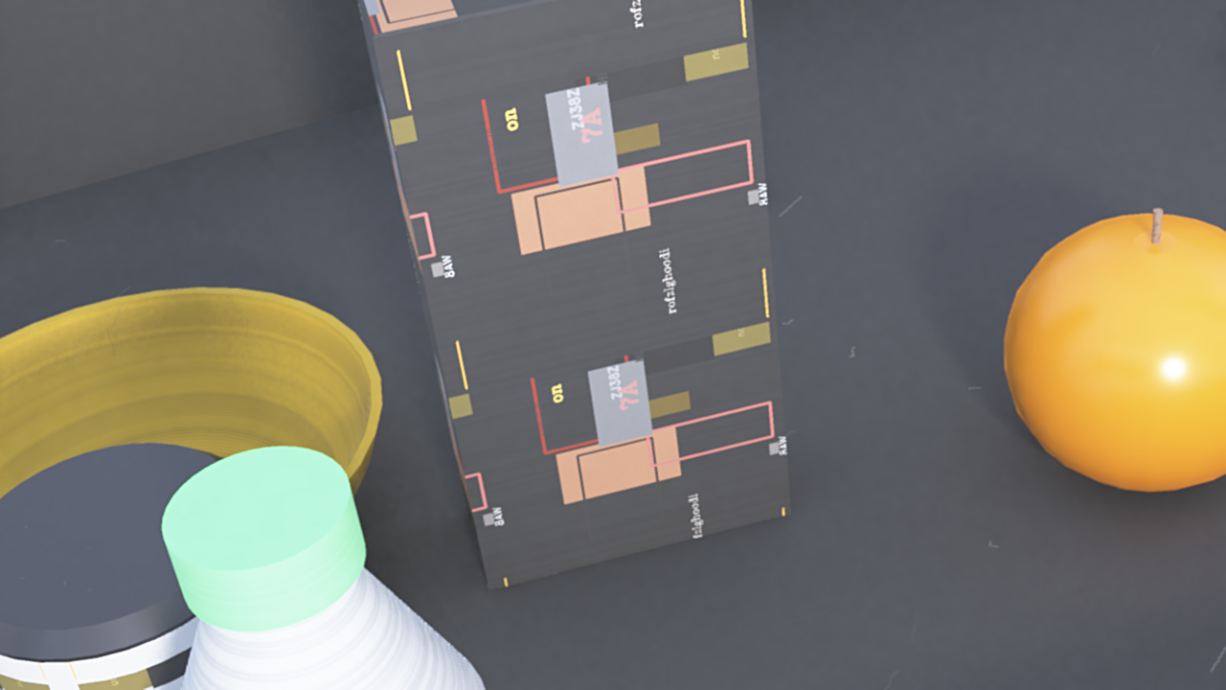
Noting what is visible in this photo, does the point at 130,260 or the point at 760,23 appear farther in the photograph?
the point at 760,23

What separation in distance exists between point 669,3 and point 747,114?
39 mm

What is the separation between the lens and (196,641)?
0.30 m

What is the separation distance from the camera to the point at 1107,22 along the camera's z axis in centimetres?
77.3

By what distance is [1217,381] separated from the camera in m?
0.48

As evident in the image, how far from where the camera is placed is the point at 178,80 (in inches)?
29.59

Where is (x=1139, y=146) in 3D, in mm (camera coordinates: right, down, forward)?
(200, -75, 688)

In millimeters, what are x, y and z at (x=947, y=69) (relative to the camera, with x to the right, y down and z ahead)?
(139, -115, 755)

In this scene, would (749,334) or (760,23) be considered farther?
(760,23)

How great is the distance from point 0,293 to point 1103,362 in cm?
42.3

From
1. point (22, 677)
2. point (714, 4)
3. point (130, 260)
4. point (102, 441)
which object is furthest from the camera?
point (130, 260)

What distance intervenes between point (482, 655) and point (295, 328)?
0.434ft

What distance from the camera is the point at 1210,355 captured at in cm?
48.3

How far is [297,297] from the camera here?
0.67 m

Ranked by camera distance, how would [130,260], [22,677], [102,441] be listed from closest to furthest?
[22,677], [102,441], [130,260]

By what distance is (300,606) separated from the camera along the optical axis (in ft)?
0.93

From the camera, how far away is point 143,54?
740mm

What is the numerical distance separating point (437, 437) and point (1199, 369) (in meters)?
0.24

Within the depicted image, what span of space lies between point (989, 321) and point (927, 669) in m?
0.16

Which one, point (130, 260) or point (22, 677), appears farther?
point (130, 260)

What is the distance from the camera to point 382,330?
646 millimetres

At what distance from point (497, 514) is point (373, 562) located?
54 millimetres

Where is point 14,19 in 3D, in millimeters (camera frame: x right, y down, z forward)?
(-235, -128, 714)
